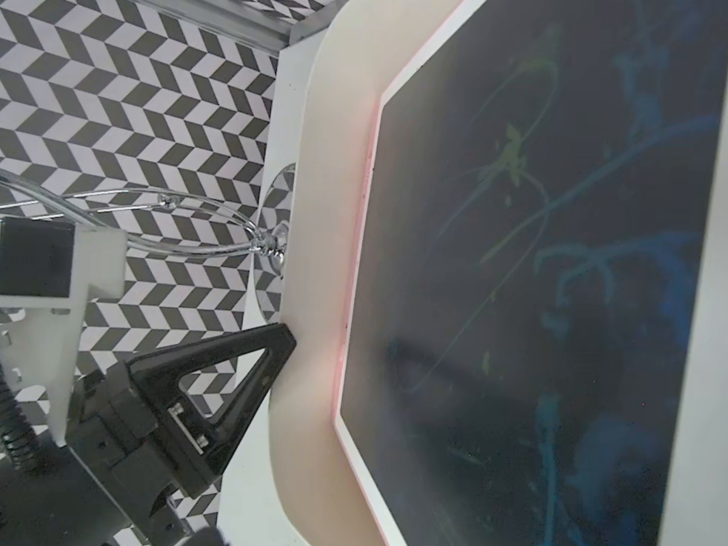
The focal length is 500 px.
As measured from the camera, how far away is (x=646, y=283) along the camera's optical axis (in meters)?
0.08

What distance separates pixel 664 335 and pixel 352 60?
0.24 metres

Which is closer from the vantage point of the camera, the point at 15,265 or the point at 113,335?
the point at 15,265

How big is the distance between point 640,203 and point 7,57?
24.48 inches

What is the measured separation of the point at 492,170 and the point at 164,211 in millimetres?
566

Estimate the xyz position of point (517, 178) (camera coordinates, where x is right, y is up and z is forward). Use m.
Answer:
(0.042, 0.024, 0.130)

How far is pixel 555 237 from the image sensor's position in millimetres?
109

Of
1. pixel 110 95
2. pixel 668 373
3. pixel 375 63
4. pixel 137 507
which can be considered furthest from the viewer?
pixel 110 95

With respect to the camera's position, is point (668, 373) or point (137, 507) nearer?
point (668, 373)

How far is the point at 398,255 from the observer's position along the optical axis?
236 millimetres

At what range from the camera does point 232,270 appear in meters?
0.70

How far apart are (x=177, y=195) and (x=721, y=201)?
639 millimetres

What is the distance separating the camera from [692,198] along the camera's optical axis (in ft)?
0.23

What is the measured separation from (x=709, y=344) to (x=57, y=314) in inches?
10.37

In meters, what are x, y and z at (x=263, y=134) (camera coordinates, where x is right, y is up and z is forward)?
(-0.130, 0.173, 0.673)

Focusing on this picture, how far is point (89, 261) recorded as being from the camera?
25.5cm

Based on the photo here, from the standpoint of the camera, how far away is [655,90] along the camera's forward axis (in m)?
0.08

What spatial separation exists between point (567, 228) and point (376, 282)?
16.5 cm

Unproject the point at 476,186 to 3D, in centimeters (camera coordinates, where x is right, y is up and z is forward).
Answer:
(3.7, 2.6, 15.5)

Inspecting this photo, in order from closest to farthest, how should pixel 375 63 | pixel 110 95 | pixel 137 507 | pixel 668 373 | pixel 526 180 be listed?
pixel 668 373
pixel 526 180
pixel 137 507
pixel 375 63
pixel 110 95

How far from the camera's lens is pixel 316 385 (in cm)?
29.9

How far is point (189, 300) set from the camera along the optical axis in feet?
2.24

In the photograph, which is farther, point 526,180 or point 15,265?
point 15,265
